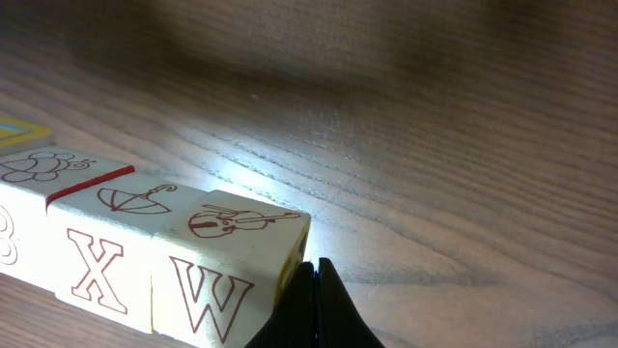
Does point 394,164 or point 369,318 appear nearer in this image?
point 394,164

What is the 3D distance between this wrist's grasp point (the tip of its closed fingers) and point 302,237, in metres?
0.01

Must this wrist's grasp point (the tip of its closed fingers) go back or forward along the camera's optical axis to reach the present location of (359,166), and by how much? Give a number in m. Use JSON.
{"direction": "forward", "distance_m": 0.075}

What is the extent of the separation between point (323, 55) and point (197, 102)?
0.238 feet

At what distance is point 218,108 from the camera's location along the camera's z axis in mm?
171

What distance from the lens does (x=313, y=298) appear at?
0.07 meters

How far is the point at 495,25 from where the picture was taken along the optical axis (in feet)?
0.48

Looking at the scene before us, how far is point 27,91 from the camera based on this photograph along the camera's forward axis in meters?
0.18

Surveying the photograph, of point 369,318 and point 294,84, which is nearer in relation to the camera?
point 294,84

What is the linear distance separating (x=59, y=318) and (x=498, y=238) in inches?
11.53

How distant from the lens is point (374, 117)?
6.41 inches

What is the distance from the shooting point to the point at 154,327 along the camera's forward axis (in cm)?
8.8

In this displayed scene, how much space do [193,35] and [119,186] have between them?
9.6 cm

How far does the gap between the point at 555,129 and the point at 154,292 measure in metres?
0.19

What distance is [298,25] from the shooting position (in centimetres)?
15.7

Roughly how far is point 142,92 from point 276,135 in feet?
0.26

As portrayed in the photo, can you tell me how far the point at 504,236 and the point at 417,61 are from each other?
0.346 feet

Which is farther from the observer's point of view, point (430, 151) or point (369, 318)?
point (369, 318)

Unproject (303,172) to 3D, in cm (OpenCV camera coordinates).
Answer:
(-0.1, 0.0, 17.4)

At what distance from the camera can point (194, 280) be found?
0.262ft

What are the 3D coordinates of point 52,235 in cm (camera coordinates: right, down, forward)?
(-7.3, 1.8, 8.9)

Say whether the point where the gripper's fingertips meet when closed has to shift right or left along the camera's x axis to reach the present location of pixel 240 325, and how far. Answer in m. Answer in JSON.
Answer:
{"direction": "left", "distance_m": 0.017}

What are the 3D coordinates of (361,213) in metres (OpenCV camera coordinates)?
(0.031, 0.023, 0.176)

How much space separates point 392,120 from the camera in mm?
162

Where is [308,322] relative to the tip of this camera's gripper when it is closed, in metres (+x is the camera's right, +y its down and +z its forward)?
(0.001, -0.005, -0.033)
